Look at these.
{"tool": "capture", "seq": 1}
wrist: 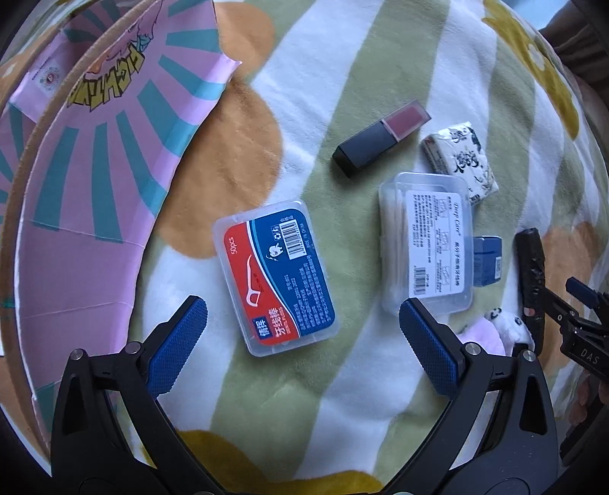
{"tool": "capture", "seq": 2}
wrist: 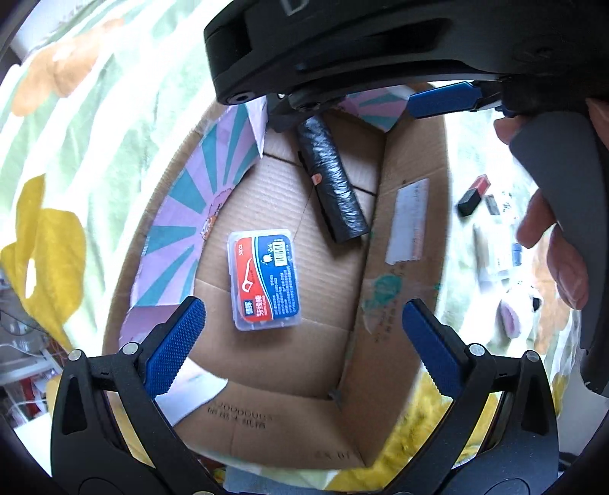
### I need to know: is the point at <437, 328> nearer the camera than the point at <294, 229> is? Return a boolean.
True

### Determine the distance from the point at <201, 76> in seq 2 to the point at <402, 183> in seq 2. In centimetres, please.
The vector from the point at <201, 76> in seq 2 to the point at <402, 183> in seq 2 has a length of 26.6 centimeters.

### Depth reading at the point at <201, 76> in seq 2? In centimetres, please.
The point at <201, 76> in seq 2 sits 22.2 centimeters from the camera.

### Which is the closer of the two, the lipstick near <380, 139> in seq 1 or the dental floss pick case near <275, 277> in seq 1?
Weighing the lipstick near <380, 139> in seq 1 against the dental floss pick case near <275, 277> in seq 1 for camera distance, the nearer is the dental floss pick case.

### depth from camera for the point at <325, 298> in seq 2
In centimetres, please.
The distance between the lens and the point at <325, 298> in seq 2 is 20.8 centimeters.

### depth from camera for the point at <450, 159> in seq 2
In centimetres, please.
From where the picture was taken, the point at <450, 159> in seq 2 is about 13.5 centimeters away.

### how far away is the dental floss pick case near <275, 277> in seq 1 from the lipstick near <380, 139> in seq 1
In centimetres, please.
The distance separating the lipstick near <380, 139> in seq 1 and the dental floss pick case near <275, 277> in seq 1 is roughly 11.1 centimeters.

